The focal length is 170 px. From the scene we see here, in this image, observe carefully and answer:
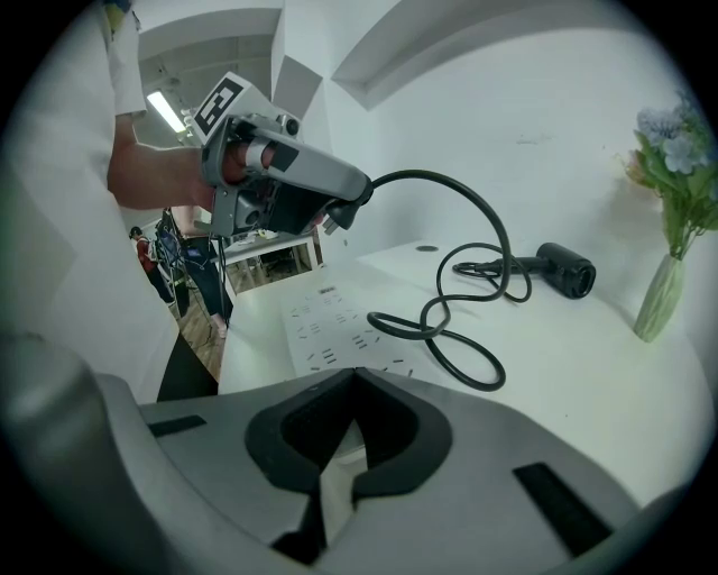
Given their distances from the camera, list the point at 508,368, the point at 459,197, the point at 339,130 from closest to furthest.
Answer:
1. the point at 508,368
2. the point at 459,197
3. the point at 339,130

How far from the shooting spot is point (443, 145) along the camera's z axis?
1.317 ft

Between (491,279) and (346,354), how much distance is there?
290mm

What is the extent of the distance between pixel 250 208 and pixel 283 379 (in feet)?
0.570

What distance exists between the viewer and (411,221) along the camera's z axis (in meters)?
0.642

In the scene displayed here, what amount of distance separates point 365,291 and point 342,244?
1.793 feet

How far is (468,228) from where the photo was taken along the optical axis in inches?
17.30

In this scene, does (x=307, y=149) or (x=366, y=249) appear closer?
(x=307, y=149)

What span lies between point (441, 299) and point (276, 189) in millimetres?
247

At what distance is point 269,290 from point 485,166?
0.621 metres

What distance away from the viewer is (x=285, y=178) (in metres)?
0.110

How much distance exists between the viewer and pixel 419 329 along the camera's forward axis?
192 mm

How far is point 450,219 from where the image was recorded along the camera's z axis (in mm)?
483

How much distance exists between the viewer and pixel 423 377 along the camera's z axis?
13.5 centimetres

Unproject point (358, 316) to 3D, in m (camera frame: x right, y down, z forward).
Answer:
(-0.001, 0.044, 0.231)

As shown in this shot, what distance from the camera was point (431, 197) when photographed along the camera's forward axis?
1.701 feet

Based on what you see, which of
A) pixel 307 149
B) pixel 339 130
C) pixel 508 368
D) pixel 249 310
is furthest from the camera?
pixel 339 130

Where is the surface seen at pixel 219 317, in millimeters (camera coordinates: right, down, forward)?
(-1342, 314, 1345)

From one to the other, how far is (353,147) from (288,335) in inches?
31.48

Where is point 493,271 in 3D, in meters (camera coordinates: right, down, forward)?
(0.248, -0.025, 0.265)

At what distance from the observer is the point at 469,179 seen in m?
0.382

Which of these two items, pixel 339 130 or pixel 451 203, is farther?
pixel 339 130
